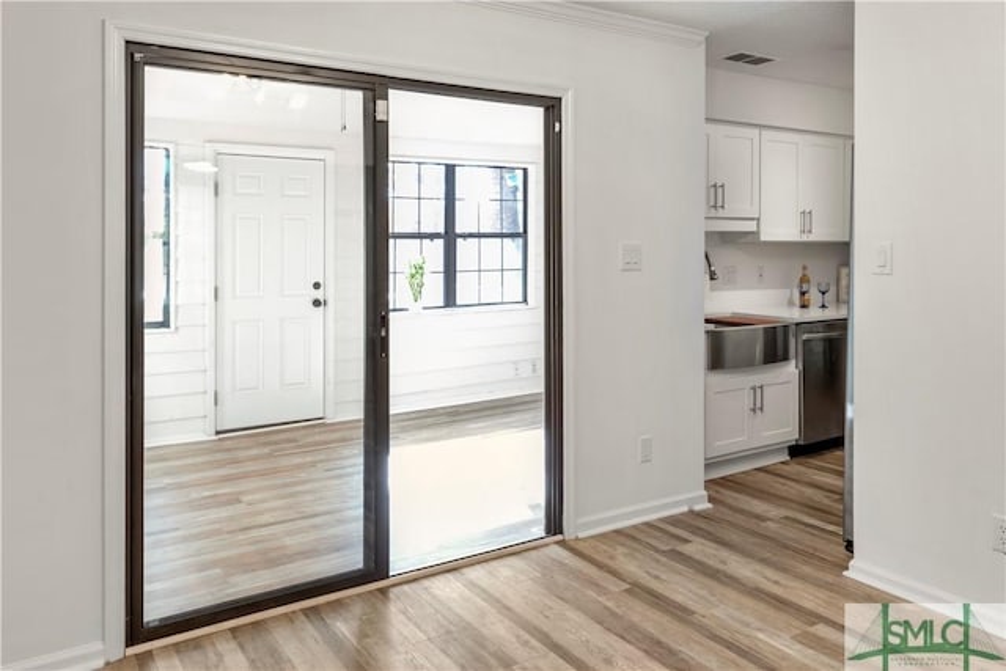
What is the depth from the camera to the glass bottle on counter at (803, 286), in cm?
570.3
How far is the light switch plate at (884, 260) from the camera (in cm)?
303.6
